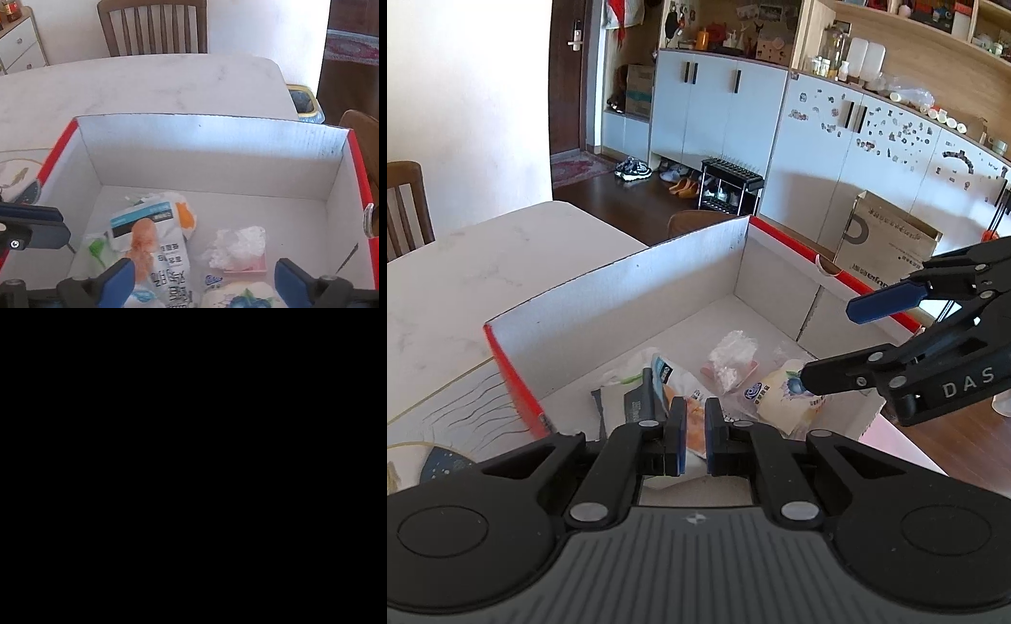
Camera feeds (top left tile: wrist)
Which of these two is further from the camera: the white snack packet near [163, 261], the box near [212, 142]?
the box

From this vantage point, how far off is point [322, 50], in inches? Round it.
approximately 45 inches

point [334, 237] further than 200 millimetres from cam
yes

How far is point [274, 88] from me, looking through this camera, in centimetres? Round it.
approximately 49 centimetres

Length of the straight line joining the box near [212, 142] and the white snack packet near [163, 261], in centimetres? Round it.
approximately 12 centimetres

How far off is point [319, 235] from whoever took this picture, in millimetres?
approximately 280 millimetres

